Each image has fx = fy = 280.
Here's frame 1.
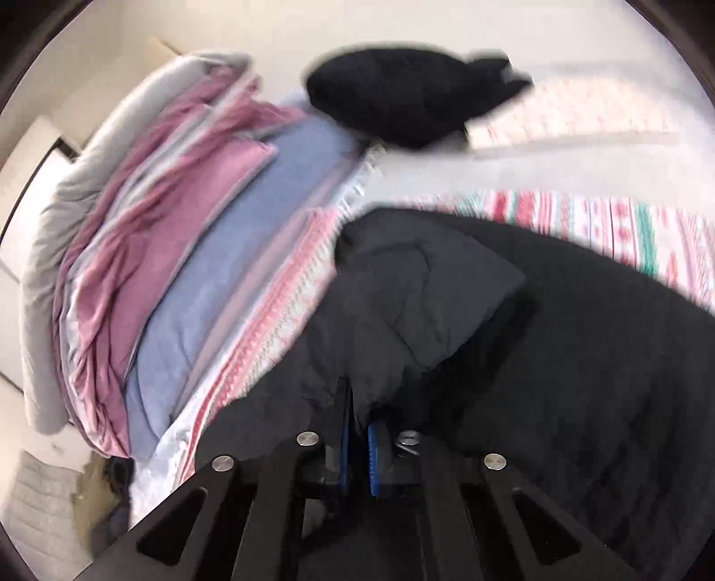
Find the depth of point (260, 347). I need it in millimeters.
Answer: 343 mm.
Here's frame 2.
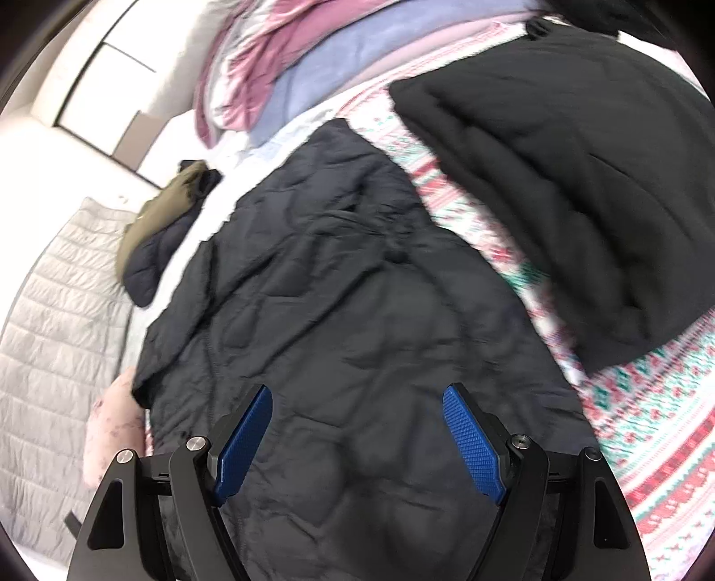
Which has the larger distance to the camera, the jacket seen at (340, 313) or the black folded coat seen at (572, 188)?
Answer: The jacket.
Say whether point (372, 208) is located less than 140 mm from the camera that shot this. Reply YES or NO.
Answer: NO.
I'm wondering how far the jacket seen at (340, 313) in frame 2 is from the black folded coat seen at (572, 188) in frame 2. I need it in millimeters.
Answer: 162 mm.
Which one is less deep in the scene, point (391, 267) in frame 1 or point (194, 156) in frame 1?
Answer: Point (391, 267) in frame 1.
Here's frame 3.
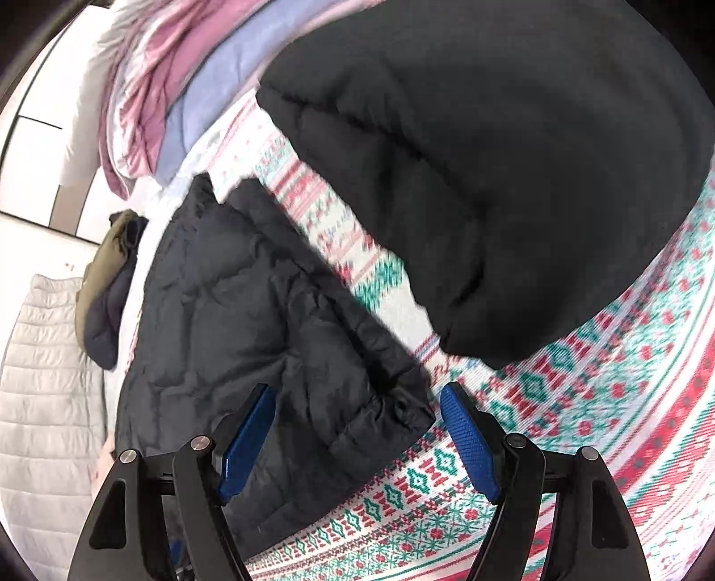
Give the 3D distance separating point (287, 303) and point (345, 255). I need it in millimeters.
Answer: 56 mm.
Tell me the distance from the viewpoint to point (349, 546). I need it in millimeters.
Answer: 124 mm.
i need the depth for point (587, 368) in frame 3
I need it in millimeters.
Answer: 83 mm.
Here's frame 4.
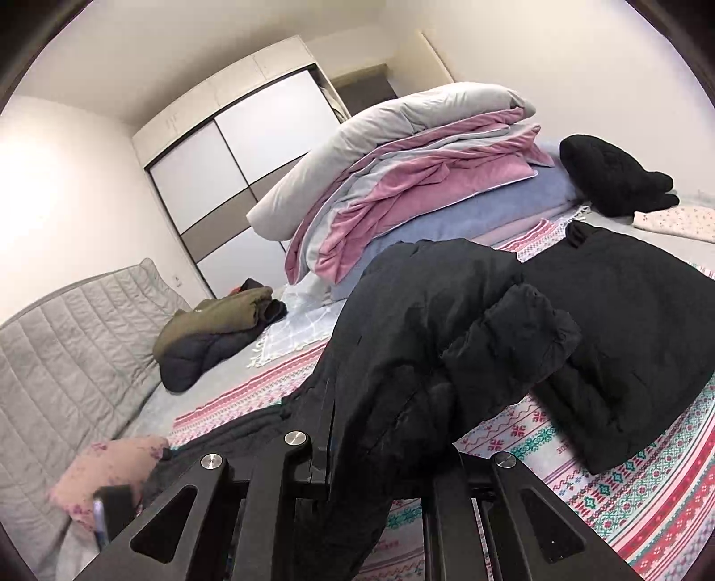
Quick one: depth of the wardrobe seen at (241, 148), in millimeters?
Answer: 1654 mm.
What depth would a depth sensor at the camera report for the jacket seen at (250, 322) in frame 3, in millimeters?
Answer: 124 mm.
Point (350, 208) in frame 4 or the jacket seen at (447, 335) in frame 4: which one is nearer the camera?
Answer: The jacket seen at (447, 335) in frame 4.
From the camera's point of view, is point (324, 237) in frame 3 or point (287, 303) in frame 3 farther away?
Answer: Point (324, 237) in frame 3.
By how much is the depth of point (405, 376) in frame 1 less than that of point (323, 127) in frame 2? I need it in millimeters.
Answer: 206 mm.
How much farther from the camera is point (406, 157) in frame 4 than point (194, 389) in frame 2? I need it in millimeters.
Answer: 278 mm.
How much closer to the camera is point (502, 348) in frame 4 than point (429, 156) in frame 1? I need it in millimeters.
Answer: 266 mm.
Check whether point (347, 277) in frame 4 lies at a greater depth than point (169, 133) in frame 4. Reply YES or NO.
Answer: NO.
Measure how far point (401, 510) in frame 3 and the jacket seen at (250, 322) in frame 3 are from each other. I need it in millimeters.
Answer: 122 mm.
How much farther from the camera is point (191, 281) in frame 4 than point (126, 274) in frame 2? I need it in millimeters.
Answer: 1045 mm.
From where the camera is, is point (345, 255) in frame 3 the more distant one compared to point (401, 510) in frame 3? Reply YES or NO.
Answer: YES.
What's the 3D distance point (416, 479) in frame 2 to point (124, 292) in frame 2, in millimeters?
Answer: 1289 mm.
